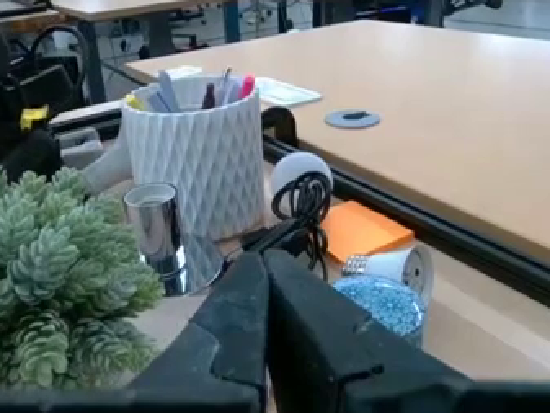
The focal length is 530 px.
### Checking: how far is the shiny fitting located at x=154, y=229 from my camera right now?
36.8 cm

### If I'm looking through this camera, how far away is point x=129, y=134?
44.6 cm

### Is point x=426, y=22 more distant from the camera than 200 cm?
yes

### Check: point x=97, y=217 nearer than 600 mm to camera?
yes

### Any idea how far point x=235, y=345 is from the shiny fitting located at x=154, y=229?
31.1 cm

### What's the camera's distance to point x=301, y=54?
116.4 cm

